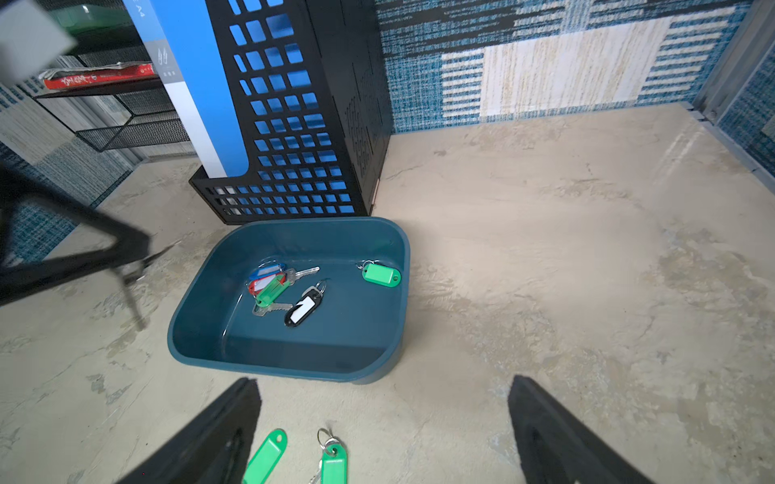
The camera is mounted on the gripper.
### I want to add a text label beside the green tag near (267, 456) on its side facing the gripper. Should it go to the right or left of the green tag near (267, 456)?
right

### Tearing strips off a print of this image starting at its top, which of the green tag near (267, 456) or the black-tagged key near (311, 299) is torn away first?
the black-tagged key

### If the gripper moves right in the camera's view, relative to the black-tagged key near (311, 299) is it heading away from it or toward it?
away from it

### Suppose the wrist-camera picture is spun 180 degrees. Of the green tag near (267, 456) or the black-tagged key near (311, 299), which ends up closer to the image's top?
the green tag

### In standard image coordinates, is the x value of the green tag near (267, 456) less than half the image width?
yes

